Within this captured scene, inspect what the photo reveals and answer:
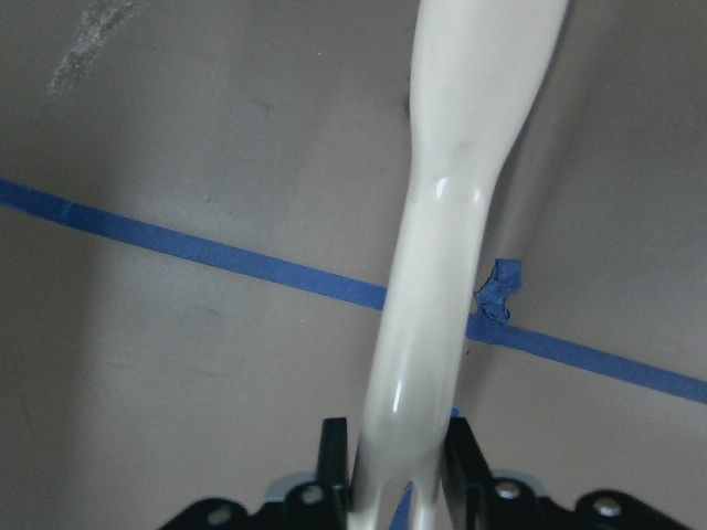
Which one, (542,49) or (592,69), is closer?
(542,49)

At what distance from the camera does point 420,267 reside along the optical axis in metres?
0.14

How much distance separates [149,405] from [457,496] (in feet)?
0.48

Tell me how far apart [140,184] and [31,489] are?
152 millimetres

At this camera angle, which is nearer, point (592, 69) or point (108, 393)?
point (592, 69)

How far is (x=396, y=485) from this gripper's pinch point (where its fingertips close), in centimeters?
1.4

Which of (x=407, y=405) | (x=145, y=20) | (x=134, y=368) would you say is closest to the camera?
(x=407, y=405)

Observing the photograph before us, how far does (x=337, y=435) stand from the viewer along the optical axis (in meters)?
0.14

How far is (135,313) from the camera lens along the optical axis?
21.0 centimetres

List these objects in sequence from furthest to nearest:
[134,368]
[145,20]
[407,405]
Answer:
[134,368], [145,20], [407,405]

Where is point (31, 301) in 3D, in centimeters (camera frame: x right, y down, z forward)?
(-13.1, 1.5, 20.7)

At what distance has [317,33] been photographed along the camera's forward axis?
0.601ft

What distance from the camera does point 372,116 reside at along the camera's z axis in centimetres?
19.1

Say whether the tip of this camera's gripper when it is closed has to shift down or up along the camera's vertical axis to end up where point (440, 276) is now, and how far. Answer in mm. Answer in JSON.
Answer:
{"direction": "up", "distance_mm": 54}

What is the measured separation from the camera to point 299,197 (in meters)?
0.20

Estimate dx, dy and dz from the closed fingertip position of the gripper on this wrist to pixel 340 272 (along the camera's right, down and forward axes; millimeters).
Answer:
(-18, -55, 48)

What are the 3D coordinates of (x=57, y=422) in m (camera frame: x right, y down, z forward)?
(-0.129, 0.068, 0.223)

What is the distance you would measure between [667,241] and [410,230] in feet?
0.42

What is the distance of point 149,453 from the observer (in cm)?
22.8

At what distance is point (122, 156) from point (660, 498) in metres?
0.28

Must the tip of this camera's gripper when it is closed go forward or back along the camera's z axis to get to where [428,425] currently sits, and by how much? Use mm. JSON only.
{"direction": "back", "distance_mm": 21}

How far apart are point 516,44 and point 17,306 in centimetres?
20.8

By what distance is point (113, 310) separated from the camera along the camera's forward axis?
0.21 metres

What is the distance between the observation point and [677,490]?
241 millimetres

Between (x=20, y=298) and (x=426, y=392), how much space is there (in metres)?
0.17

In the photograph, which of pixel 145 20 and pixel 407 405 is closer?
pixel 407 405

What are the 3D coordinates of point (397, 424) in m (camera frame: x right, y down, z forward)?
(0.011, 0.043, 0.139)
